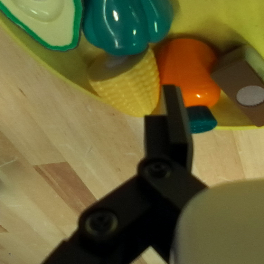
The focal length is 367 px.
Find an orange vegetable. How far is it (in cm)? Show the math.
Location: (189, 69)
Opposite edges: (184, 38), (191, 106)
Span in the image = √((191 - 184)² + (106 - 38)²) = 68 px
Real span ≈ 3.7 cm
Depth = focal length · real span / span in the image = 367 · 3.7 / 68 = 20.0 cm
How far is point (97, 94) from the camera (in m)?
0.196
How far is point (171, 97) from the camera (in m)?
0.130
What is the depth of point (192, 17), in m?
0.196
